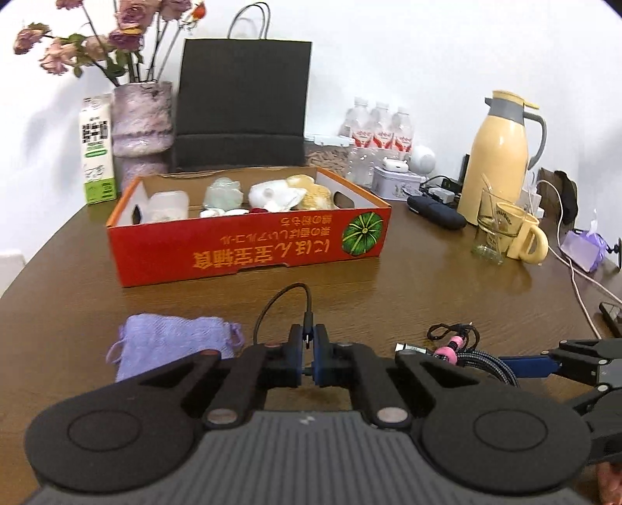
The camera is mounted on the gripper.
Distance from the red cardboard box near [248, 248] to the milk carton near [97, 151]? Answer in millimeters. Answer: 443 millimeters.
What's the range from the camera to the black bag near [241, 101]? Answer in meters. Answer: 0.472 meters.
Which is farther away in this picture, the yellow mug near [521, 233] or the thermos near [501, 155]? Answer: The thermos.
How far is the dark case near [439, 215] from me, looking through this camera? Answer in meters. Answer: 0.508 meters.
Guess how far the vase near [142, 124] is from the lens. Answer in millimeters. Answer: 425 millimeters.
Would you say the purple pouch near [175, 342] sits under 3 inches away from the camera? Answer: No.
